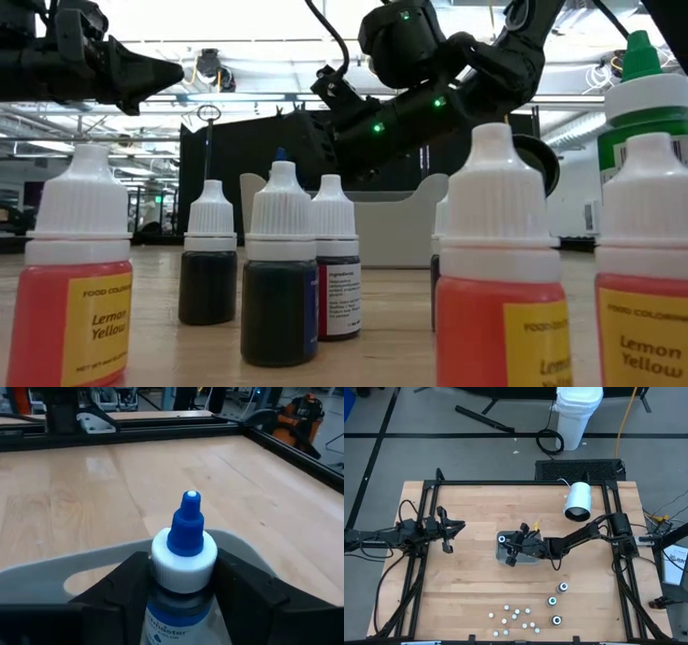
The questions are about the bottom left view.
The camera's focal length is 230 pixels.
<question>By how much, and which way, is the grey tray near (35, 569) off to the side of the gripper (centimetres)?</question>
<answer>Left by 6.8 cm.</answer>
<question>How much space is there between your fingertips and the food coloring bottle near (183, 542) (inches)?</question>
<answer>Roughly 0.8 in.</answer>
